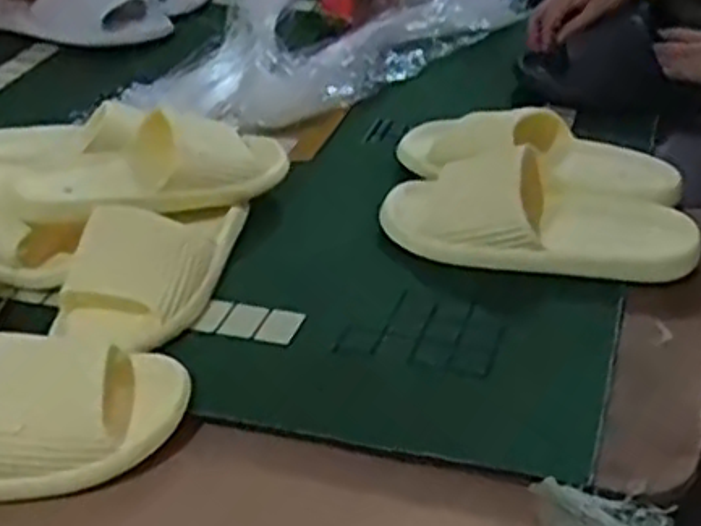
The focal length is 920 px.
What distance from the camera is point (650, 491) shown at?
0.56m

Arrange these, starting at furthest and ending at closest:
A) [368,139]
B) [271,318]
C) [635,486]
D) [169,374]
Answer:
[368,139], [271,318], [169,374], [635,486]

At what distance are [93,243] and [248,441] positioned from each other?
0.21 meters

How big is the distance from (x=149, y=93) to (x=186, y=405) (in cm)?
49.5

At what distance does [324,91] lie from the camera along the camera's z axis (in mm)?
1023

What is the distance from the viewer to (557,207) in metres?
0.79

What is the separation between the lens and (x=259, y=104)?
97.5cm

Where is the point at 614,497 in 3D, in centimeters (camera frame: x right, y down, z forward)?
(16.4, 14.6, 56.2)

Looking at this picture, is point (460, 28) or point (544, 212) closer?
point (544, 212)

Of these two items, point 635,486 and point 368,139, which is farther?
point 368,139

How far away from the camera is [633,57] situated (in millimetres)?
1025

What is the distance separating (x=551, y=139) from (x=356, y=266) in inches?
9.19

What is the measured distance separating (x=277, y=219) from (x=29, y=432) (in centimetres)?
31.8

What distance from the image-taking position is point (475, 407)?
26.09 inches

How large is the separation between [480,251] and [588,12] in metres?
0.44

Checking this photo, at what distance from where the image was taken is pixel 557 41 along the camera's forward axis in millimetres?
1068

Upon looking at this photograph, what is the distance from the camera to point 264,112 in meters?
0.98

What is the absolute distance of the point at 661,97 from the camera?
3.408ft

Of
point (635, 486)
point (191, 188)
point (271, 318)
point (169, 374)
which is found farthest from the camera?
point (191, 188)

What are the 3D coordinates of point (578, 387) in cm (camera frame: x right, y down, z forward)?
(16.6, 9.1, 65.9)

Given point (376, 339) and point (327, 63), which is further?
point (327, 63)

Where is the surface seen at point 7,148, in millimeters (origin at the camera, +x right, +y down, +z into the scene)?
(-320, -108, 891)

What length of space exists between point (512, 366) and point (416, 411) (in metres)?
0.08
